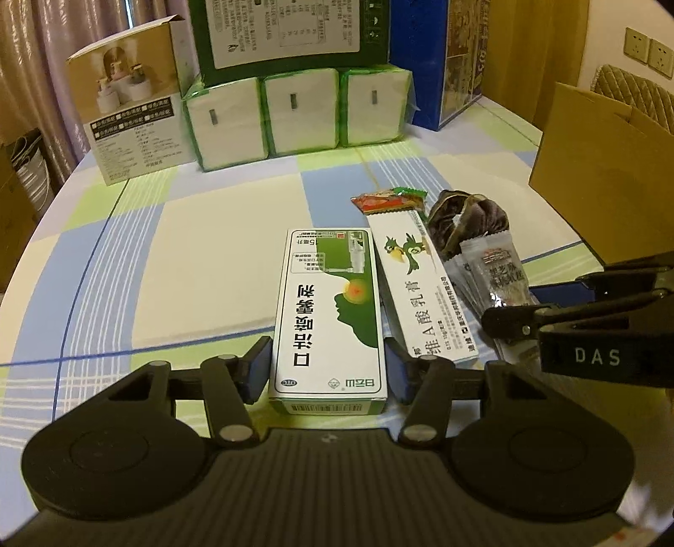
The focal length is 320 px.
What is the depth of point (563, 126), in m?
0.223
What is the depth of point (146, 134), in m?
0.300
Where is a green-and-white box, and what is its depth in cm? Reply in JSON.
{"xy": [328, 367], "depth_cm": 13.9}
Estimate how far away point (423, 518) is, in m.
0.037
